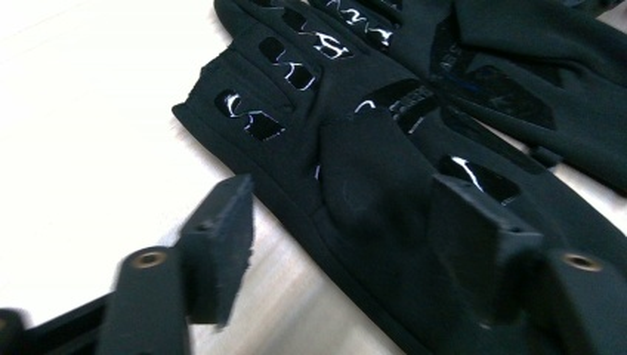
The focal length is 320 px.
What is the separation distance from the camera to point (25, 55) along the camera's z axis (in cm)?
14.7

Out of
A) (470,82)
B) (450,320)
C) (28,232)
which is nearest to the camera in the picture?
(450,320)

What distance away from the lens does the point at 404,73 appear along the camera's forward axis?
159 mm

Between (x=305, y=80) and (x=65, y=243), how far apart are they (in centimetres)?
11.5

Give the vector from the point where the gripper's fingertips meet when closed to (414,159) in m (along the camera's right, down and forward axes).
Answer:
(0.029, -0.015, 0.008)

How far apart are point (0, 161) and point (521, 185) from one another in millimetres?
204

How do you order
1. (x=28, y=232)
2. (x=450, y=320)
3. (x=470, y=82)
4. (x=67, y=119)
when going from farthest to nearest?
(x=470, y=82), (x=67, y=119), (x=28, y=232), (x=450, y=320)

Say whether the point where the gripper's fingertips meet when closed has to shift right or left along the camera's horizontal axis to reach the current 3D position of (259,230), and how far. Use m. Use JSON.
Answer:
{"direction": "left", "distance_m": 0.029}

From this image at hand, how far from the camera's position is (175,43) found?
0.16 meters

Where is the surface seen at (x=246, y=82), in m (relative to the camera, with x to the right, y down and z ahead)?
(-0.031, -0.044, 0.147)

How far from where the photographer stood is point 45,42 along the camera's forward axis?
0.15 m

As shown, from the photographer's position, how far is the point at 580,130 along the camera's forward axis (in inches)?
5.82

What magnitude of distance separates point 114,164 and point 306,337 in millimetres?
100

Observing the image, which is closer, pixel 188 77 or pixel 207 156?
pixel 207 156

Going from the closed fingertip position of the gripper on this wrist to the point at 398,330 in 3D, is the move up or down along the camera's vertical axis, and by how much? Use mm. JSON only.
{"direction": "down", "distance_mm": 38}

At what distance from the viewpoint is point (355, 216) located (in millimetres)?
108

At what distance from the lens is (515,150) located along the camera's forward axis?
138mm

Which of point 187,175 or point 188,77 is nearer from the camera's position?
point 187,175

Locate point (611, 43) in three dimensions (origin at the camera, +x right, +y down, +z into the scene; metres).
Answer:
(0.155, -0.070, 0.167)

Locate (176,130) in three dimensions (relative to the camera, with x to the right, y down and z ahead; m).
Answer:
(-0.059, -0.020, 0.138)

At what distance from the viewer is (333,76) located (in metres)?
0.15

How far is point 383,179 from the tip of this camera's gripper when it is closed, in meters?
0.02

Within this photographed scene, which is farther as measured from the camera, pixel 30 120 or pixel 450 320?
pixel 30 120

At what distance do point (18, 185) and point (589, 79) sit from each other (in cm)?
26.4

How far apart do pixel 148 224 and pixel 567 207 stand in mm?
159

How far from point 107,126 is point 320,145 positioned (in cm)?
9.1

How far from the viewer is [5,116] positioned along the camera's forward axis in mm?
133
